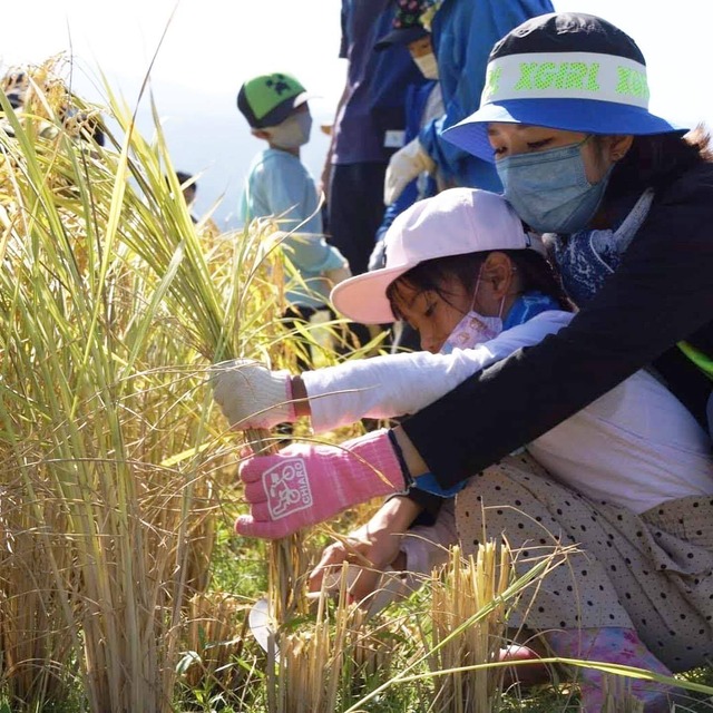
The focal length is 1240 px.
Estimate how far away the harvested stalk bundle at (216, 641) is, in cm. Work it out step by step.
Edge pixels: (219, 592), (213, 689)
True span: about 15.7 cm
Apparent span = sqrt((219 - 213)^2 + (689 - 592)^2) = 97 px
Depth = focal length * true span / apparent span = 1240 * 15.7 / 97 = 200.7 cm
